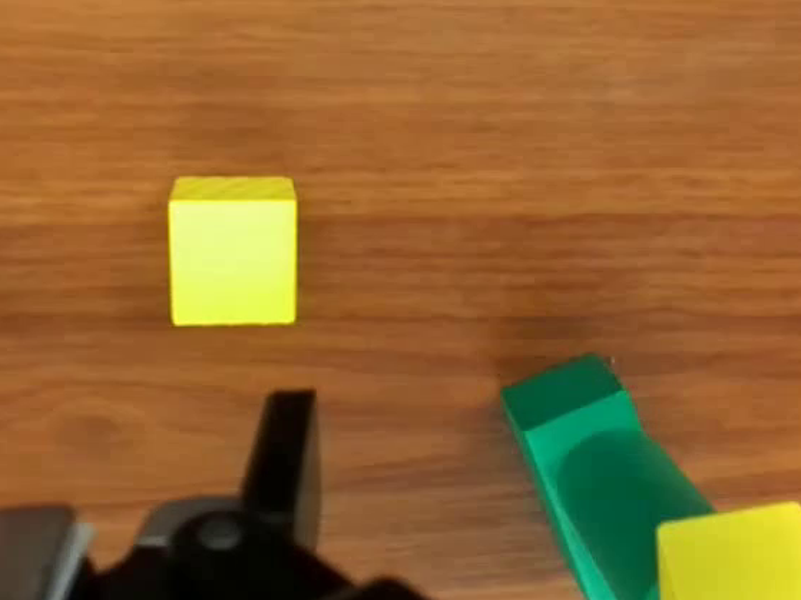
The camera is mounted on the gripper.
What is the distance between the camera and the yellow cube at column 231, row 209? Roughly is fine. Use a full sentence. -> The distance from the camera to the yellow cube at column 231, row 209 is 241 millimetres.
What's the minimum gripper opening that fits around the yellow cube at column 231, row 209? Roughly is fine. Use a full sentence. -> Measured across, the yellow cube at column 231, row 209 comes to 29 millimetres.
